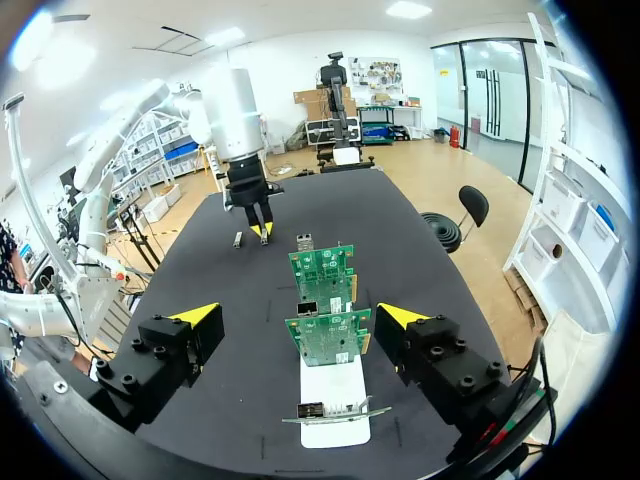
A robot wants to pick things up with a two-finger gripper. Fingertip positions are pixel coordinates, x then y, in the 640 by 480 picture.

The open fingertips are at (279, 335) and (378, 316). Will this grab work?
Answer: Yes

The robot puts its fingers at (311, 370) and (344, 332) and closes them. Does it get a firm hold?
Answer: No

